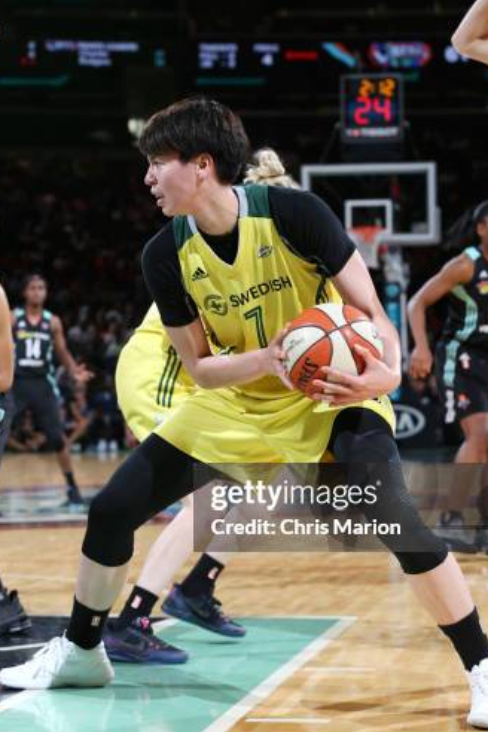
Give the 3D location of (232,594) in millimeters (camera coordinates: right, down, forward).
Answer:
(-57, 1175, 6660)

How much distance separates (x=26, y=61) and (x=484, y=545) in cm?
1747

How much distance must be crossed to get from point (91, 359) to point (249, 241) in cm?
1703

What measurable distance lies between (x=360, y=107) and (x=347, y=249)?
10.5 metres

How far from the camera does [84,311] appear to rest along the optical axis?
22.6 metres

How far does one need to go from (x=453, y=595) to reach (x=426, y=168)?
33.9 ft

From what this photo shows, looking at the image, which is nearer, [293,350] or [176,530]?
[293,350]

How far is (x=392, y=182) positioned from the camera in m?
14.6

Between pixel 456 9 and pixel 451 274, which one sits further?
pixel 456 9

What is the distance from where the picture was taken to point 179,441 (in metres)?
4.06

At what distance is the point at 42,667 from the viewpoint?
4.39 meters

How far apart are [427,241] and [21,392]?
5059 millimetres

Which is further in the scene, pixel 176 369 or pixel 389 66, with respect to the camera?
pixel 389 66

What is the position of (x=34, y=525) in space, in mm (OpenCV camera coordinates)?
(-1574, 1205, 9769)

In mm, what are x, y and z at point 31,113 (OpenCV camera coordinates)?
(-4158, -4946, 25370)

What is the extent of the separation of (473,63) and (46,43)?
7782mm

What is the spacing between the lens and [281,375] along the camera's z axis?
143 inches

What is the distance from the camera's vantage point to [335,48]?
23.1 meters

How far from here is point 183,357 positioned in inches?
160

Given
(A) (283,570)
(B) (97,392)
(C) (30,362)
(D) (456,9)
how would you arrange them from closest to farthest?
(A) (283,570) < (C) (30,362) < (B) (97,392) < (D) (456,9)

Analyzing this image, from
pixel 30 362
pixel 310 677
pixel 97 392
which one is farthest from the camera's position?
pixel 97 392

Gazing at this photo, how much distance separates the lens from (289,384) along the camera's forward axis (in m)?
3.62

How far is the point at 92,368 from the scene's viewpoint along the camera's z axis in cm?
2034
